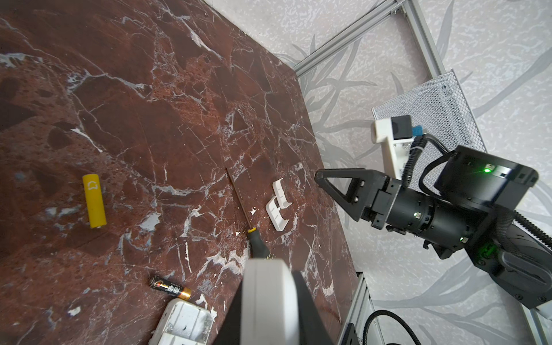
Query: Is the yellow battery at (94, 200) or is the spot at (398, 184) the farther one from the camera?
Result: The spot at (398, 184) is the farther one.
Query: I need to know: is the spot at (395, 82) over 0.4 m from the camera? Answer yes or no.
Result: yes
